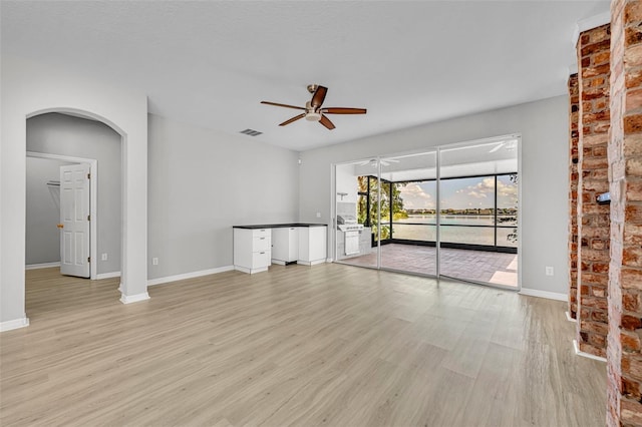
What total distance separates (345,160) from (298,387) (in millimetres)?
4927

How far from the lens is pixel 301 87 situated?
3412 mm

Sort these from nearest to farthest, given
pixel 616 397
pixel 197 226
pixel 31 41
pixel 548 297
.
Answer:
pixel 616 397 < pixel 31 41 < pixel 548 297 < pixel 197 226

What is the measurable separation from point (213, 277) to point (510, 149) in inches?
218

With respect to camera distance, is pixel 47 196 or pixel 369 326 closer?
pixel 369 326

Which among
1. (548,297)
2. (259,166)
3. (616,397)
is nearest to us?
(616,397)

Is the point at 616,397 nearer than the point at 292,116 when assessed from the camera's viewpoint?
Yes

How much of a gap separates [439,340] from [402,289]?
5.37 feet

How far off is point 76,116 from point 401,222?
6469mm

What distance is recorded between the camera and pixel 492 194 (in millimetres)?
6570

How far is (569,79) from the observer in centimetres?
305

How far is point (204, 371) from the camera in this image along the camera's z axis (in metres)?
1.98

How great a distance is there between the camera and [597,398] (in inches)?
66.3

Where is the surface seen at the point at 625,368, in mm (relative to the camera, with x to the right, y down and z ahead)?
(1214, 618, 1078)

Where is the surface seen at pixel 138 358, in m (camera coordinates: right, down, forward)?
(-1.46, 1.16, 2.16)

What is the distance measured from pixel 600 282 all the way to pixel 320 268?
4.21 metres

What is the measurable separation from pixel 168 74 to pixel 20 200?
6.66 ft

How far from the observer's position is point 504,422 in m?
1.49

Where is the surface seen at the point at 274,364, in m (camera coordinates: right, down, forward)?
(-0.36, 1.16, 2.07)

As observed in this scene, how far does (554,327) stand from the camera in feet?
8.99

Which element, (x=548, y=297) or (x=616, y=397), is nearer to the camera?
(x=616, y=397)

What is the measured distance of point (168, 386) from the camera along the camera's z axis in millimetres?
1802

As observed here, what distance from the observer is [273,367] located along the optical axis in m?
2.03
